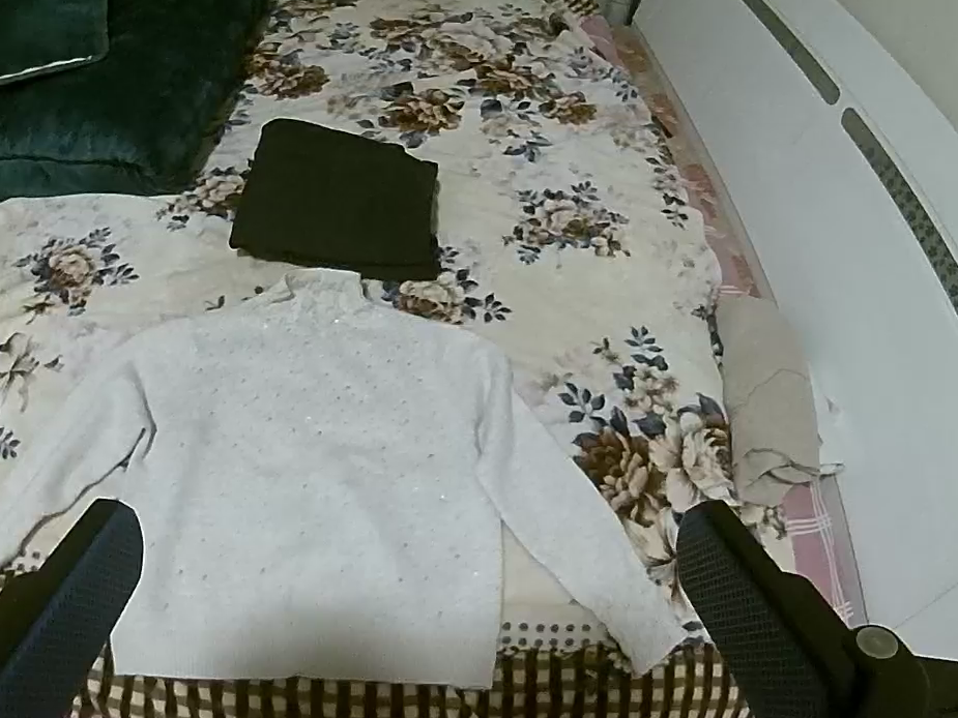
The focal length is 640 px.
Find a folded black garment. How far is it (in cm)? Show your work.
Position in the image: (341, 196)
Endpoints: (245, 182), (437, 222)
Size in the image = √((437 − 245)² + (222 − 182)²) = 196 px
Real size ≈ 30.3 cm
Distance from the camera = focal length × real size / size in the image = 640 × 30.3 / 196 = 98.9 cm
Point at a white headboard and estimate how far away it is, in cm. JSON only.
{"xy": [879, 196], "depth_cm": 76.4}
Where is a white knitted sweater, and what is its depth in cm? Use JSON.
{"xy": [310, 467], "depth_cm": 74.6}
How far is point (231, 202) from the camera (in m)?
1.012
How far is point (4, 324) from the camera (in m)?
0.818
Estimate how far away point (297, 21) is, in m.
1.327
